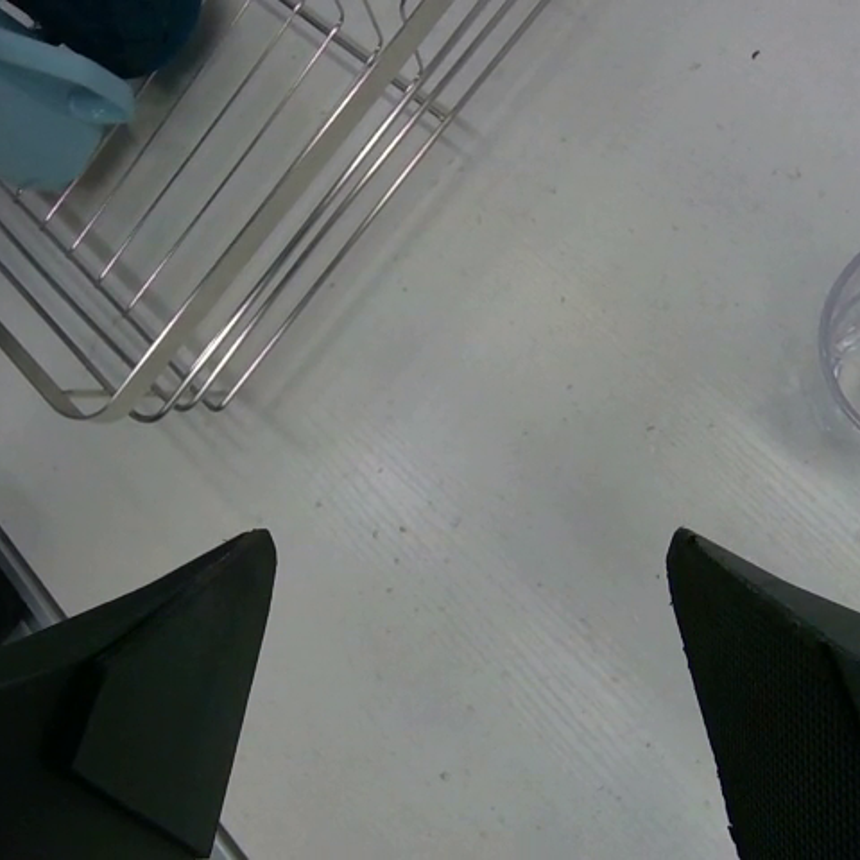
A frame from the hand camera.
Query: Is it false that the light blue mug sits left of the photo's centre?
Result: no
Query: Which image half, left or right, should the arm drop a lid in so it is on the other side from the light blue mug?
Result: right
